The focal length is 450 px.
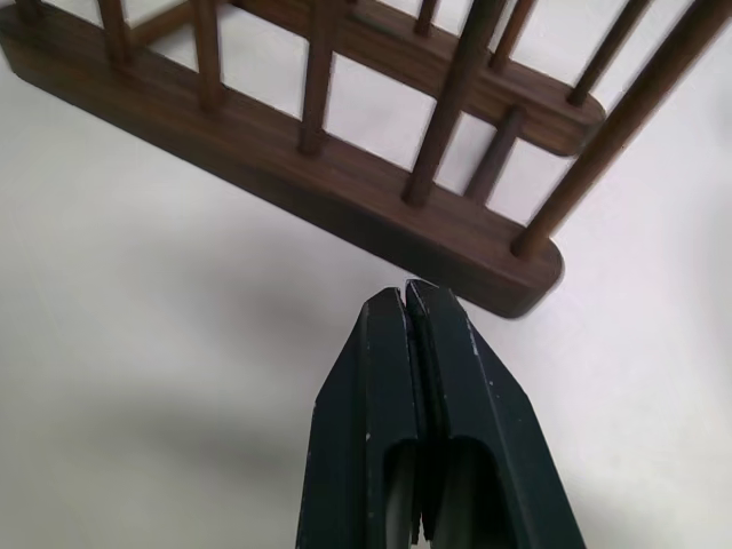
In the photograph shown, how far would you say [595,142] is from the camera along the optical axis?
0.12m

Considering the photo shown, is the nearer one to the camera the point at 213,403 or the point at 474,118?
the point at 213,403

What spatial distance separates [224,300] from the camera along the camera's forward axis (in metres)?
0.13

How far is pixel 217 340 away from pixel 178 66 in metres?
0.11

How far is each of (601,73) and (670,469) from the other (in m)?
0.16

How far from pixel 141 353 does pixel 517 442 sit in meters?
0.10

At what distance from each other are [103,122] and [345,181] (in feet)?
0.32

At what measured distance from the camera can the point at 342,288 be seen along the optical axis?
14.4cm

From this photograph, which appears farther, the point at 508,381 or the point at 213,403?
the point at 213,403

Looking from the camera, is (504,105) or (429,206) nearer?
(429,206)

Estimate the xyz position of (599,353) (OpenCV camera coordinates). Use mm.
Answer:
(77, 26, 144)

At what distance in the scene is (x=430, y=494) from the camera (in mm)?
65

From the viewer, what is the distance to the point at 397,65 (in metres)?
0.22

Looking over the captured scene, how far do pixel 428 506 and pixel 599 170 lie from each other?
99 mm

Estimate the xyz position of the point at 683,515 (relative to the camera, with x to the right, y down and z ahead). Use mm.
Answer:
(86, 65, 119)

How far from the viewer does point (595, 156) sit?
118 mm

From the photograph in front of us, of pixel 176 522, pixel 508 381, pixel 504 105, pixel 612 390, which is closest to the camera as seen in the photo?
pixel 508 381

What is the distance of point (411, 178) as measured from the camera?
145mm

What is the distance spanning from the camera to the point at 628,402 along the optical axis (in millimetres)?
136

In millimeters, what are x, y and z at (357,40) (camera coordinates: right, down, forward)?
(-1, -112, 216)

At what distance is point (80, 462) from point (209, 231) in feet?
0.24

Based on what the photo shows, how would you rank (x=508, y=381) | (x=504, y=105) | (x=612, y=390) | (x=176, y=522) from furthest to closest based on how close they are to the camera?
(x=504, y=105) → (x=612, y=390) → (x=176, y=522) → (x=508, y=381)

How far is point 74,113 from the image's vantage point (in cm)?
16.9
